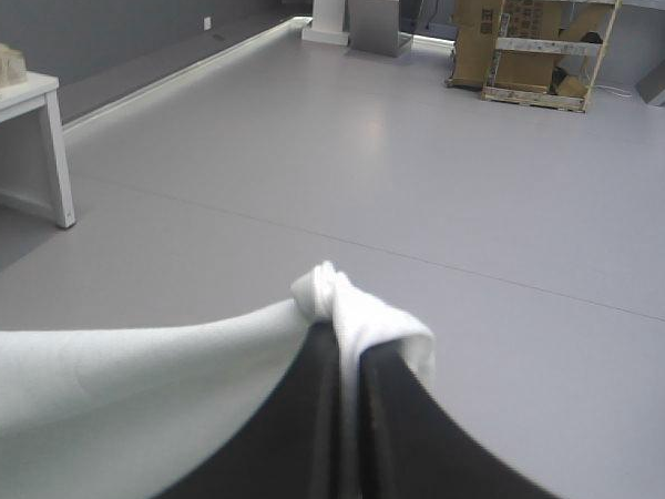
Q: Could you estimate how far point column 45, row 183 is from the camera?
A: Roughly 5.9 ft from the viewpoint.
Q: Could you estimate how far point column 96, row 37 is from the camera?
A: Roughly 10.4 ft from the viewpoint.
Q: Could you estimate how far point column 29, row 205 is from the camera?
A: Roughly 5.9 ft from the viewpoint.
Q: Could you estimate how far point column 326, row 375 is from the camera?
A: Roughly 0.3 ft from the viewpoint.
Q: Could you estimate how far point column 99, row 19 is from the camera?
A: Roughly 10.3 ft from the viewpoint.
Q: Could you estimate how far point column 310, row 384 is from the camera?
A: Roughly 0.3 ft from the viewpoint.
Q: Please compute the straight-line distance between point column 99, row 19 and point column 498, row 484.
A: approx 11.9 ft
